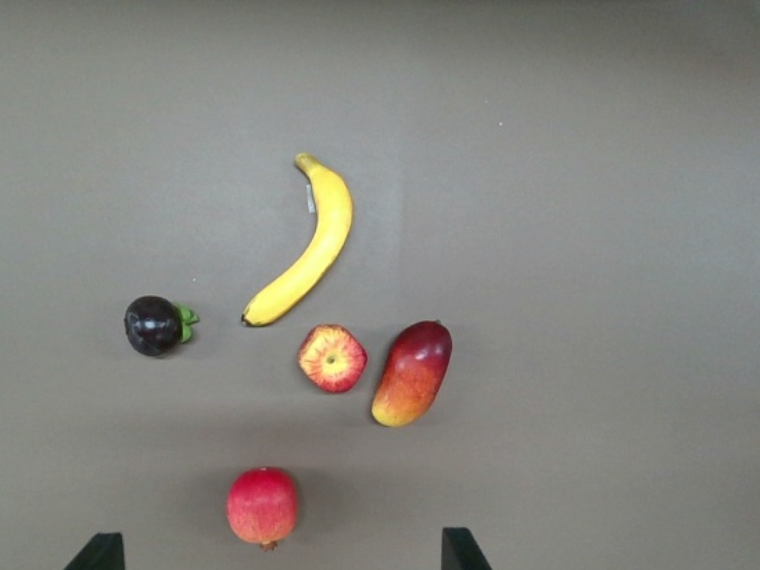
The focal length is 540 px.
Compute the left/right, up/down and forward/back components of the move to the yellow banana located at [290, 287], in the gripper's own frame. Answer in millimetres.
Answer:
21 mm left / 80 mm up / 403 mm forward.
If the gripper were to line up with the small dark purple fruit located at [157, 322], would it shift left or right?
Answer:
Left.
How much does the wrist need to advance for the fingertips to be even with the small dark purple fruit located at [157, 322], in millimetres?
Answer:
About 385 mm.
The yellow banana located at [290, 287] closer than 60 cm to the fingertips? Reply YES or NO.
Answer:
YES.
